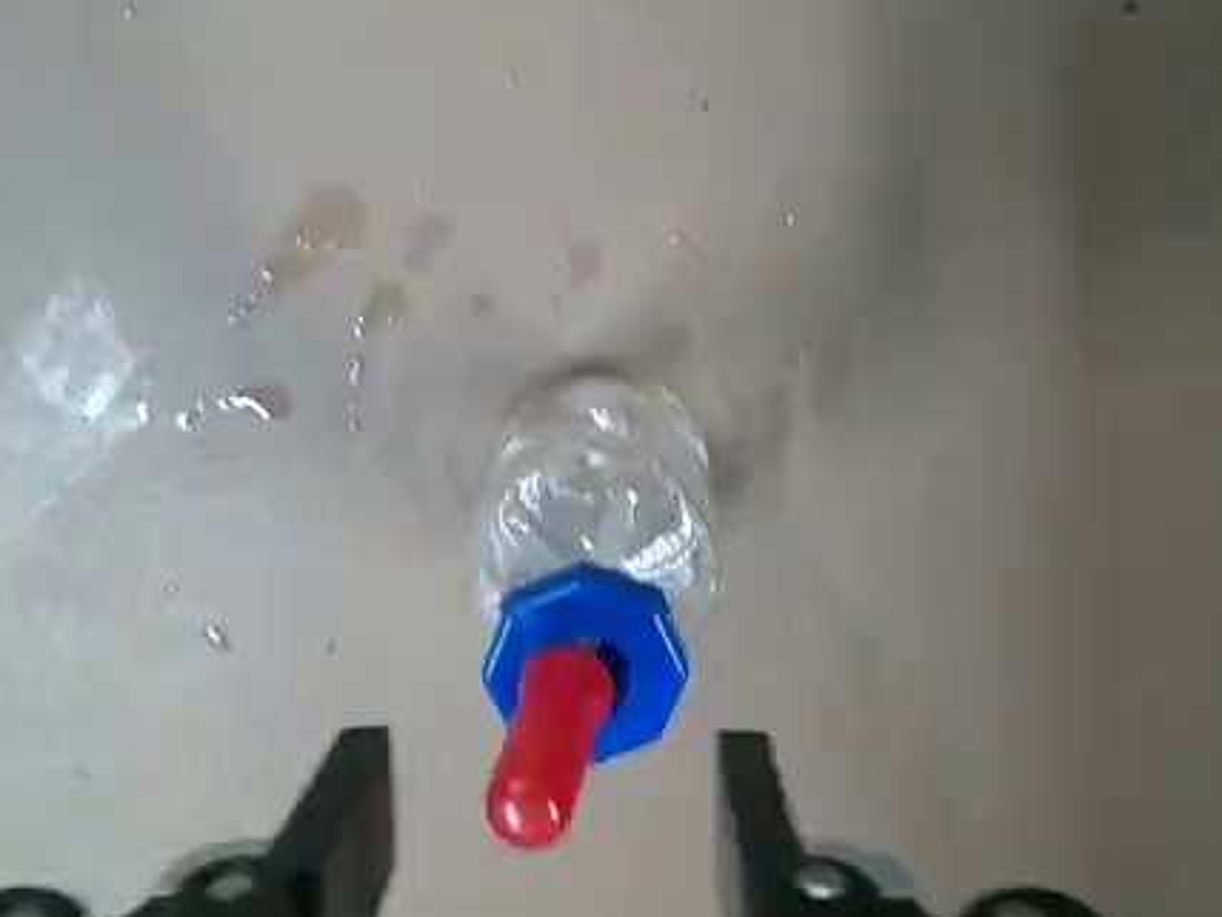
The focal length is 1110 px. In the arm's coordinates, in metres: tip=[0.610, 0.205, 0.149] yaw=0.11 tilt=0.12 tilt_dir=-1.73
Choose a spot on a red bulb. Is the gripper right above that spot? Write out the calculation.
Red bulb: at (538, 749)
Where the gripper would land: (565, 740)
Offset right in the picture ≈ -0.004 m
Offset up in the picture ≈ -0.001 m
Picture right, in the arm's axes = (cos(yaw), sin(yaw)) = (cos(0.11), sin(0.11)) = (0.994, 0.110)
Picture up, in the arm's axes = (-sin(yaw), cos(yaw)) = (-0.110, 0.994)
Move = offset right × picture right + offset up × picture up = -0.004 × (0.994, 0.110) + (-0.001) × (-0.110, 0.994) = (-0.004, -0.001) m
Target = tip + move = (0.610, 0.205) + (-0.004, -0.001) = (0.606, 0.204) m
Length of the move = √((-0.004)² + (-0.001)²) = 0.004 m
Lined up (within 0.02 m)? 0.004 < 0.02, so yes
